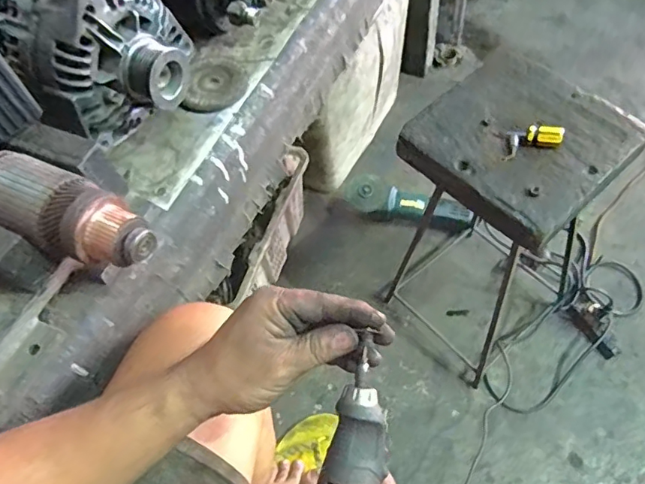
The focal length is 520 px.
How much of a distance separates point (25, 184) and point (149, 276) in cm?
14.7

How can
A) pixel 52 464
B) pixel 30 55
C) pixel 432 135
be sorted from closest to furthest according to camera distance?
pixel 52 464 → pixel 30 55 → pixel 432 135

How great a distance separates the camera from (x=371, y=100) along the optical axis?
116.6 cm

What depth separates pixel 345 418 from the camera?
370 mm

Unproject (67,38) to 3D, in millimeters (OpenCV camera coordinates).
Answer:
(-240, -191, 522)

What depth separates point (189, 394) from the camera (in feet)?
1.23

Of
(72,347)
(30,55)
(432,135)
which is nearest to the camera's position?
(72,347)

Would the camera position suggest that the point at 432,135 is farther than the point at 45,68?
Yes

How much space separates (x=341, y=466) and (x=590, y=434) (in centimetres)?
76.7

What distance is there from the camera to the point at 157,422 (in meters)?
0.37

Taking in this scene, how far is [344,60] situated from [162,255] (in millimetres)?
456

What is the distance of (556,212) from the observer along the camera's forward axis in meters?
0.61

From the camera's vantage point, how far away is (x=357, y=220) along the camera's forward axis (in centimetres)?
122.0

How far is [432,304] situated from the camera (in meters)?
1.09

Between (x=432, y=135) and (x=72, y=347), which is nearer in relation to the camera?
(x=72, y=347)

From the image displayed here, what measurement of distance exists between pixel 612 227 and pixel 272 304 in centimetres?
104.7

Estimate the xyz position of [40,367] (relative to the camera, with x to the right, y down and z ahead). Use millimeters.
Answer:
(-253, 115, 478)

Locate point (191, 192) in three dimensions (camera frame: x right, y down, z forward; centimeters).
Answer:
(-14.5, -5.5, 59.6)

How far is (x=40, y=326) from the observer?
49.2 centimetres

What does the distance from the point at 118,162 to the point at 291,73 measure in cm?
25.7

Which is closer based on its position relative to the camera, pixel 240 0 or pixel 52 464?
pixel 52 464

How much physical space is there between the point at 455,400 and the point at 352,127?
2.022 ft

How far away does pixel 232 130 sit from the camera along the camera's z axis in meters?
0.65
